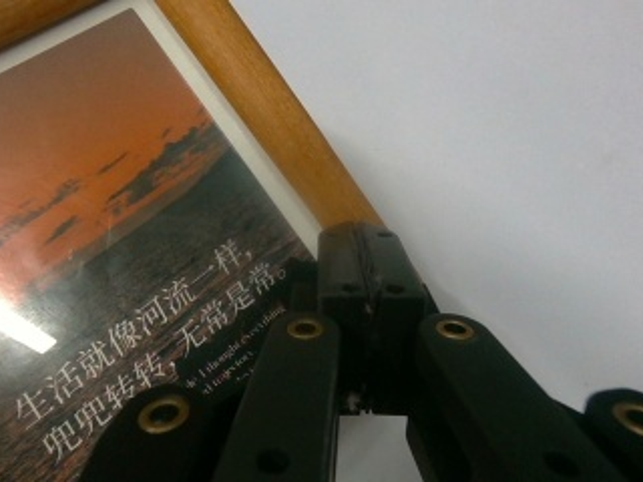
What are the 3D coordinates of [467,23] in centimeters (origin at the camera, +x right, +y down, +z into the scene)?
(6.8, -10.3, 20.6)

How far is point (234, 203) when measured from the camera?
0.103m

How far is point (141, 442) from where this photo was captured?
5.1 centimetres

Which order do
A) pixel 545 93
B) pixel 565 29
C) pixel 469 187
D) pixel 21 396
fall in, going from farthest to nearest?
pixel 565 29
pixel 545 93
pixel 469 187
pixel 21 396

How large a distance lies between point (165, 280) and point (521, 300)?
0.103m

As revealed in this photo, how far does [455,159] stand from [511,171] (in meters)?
0.020

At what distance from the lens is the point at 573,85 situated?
181 millimetres

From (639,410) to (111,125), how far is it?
4.34 inches

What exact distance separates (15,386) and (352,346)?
0.069 m

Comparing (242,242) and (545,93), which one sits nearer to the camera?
(242,242)

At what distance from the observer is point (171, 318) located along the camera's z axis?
9.4cm

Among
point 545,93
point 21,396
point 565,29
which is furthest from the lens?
point 565,29

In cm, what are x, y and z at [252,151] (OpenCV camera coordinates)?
(-1.7, -2.2, 10.7)

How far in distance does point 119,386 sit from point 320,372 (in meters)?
0.053

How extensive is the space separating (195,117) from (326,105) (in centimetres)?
8.8

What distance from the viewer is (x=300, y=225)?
106 mm

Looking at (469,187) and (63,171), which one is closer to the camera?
(63,171)

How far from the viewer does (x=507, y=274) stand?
0.139 m

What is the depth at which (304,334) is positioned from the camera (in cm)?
7.1

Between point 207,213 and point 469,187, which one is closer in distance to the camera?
point 207,213

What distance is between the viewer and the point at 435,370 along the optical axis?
2.53 inches

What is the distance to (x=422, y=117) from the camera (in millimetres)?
176

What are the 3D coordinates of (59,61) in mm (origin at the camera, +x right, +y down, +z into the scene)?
(-62, -42, 100)
